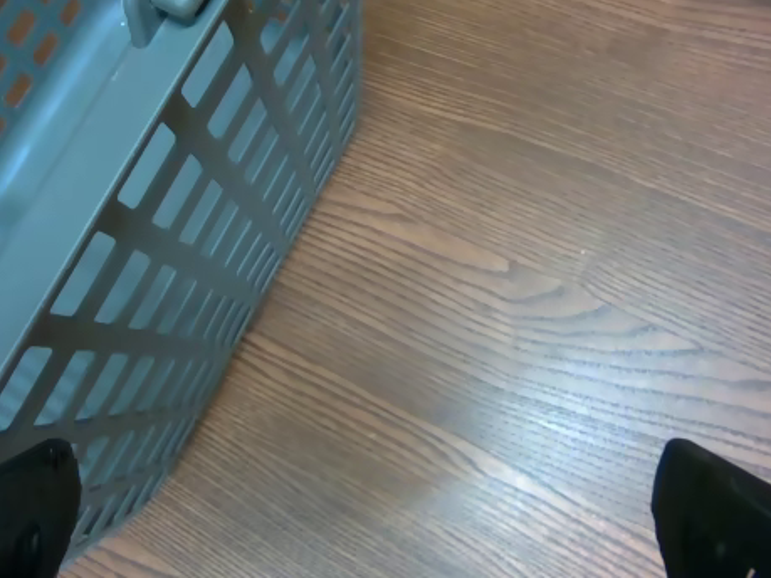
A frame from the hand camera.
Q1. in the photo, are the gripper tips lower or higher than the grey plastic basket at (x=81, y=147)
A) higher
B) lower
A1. B

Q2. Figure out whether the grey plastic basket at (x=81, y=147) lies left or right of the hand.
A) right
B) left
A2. B

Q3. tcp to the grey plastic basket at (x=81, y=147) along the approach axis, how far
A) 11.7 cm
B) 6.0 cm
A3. B

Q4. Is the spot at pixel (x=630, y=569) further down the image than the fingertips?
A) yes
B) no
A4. A

